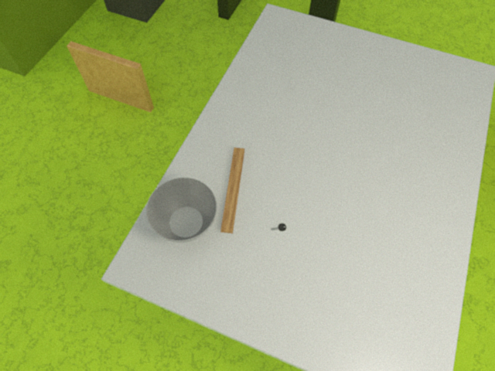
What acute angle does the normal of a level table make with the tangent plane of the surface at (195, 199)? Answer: 34°
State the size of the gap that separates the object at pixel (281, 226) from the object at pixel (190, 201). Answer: 6.1 in
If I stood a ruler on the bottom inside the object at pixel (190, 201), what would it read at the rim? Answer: 3.3 in
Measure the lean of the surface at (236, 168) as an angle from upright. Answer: 90°
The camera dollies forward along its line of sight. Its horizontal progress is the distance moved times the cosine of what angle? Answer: 61°
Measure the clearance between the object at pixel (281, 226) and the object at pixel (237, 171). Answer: 3.8 in
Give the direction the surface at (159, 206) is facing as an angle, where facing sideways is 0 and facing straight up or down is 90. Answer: 28°
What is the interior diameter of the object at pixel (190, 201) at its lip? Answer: 6.7 in
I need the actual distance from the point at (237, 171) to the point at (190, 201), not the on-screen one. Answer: 6.2 in
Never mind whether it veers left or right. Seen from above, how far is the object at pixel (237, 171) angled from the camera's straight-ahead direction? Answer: 6°
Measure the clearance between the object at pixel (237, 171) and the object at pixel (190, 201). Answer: 1.4 in
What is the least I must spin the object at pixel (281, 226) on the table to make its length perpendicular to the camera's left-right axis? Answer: 78°
